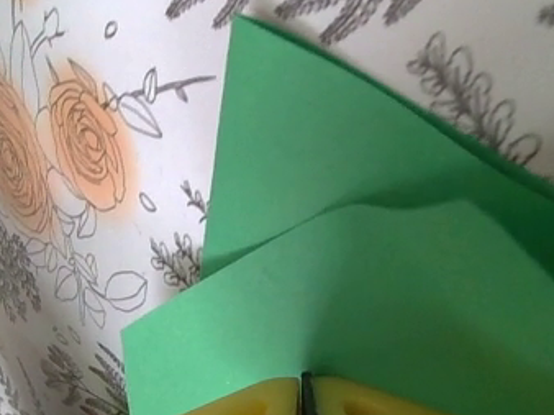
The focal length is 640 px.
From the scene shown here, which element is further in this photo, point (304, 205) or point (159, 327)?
point (159, 327)

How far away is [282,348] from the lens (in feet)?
0.313

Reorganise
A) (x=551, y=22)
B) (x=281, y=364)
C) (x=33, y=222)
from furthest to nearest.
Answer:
(x=33, y=222) → (x=281, y=364) → (x=551, y=22)

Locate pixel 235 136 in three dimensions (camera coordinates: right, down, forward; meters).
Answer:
(-0.006, -0.010, 0.087)

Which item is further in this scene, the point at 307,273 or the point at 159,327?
the point at 159,327

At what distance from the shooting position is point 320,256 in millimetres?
83

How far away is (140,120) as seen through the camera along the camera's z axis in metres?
0.106

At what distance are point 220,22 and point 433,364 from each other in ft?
0.164

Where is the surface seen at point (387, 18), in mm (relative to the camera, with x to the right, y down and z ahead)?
(11, -19, 64)

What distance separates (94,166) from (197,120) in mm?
38

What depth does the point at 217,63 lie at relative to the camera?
86 mm

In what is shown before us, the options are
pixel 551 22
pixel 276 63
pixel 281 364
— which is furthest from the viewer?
pixel 281 364

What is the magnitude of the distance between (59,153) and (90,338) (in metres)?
0.048

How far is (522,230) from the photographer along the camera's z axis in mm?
61

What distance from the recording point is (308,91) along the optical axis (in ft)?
0.243

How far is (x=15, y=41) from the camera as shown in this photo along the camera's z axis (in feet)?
0.427

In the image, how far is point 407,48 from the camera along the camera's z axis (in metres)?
0.063

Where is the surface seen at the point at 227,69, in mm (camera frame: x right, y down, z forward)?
(-7, -18, 84)

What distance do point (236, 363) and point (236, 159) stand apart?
36 millimetres

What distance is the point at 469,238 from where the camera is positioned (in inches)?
2.55

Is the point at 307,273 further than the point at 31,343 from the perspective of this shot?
No

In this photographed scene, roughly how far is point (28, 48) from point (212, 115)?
57 mm
